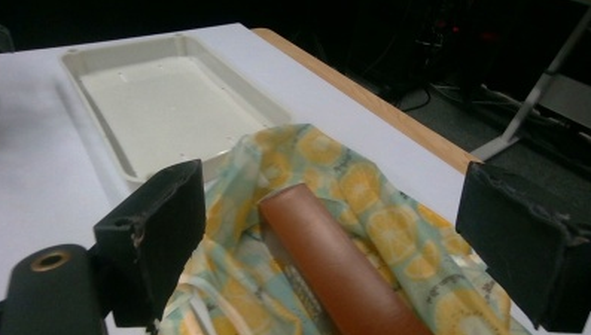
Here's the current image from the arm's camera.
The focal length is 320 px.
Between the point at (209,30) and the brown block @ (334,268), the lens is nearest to the brown block @ (334,268).
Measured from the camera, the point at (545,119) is 178.3 cm away.
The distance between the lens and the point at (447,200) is 38.6 cm.
